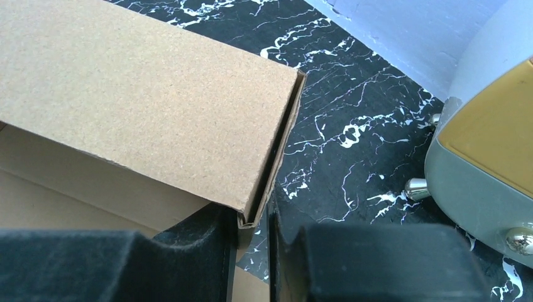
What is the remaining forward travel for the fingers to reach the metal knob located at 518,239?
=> about 0.7 cm
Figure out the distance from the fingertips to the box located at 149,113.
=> about 7.6 cm
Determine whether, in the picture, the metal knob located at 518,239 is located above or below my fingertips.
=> below
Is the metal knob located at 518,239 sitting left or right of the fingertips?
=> right
